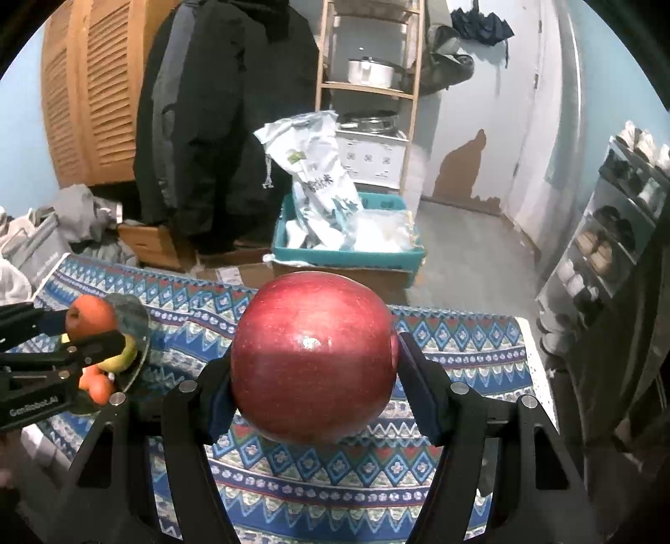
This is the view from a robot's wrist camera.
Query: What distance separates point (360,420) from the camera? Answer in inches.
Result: approximately 3.3in
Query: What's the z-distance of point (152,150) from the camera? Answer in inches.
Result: approximately 21.1in
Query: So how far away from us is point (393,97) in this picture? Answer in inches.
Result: approximately 32.5in
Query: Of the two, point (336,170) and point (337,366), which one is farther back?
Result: point (336,170)
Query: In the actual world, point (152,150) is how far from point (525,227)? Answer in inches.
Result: approximately 78.5in
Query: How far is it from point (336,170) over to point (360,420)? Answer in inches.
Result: approximately 25.9in
